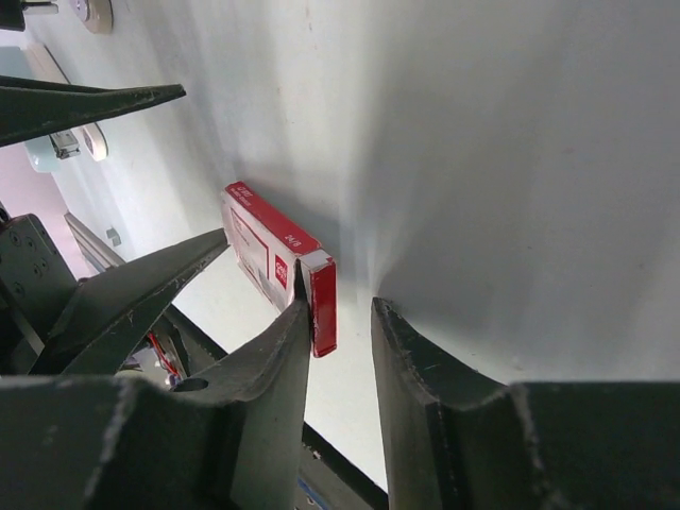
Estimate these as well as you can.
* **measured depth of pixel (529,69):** 7.8cm.
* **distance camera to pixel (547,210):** 8.7cm.
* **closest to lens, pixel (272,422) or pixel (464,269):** Pixel (272,422).
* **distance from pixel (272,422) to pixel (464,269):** 6.6cm.
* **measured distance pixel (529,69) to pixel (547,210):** 2.8cm.
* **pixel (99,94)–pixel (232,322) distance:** 16.8cm.
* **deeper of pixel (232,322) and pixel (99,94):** Pixel (232,322).
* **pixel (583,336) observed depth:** 9.3cm.
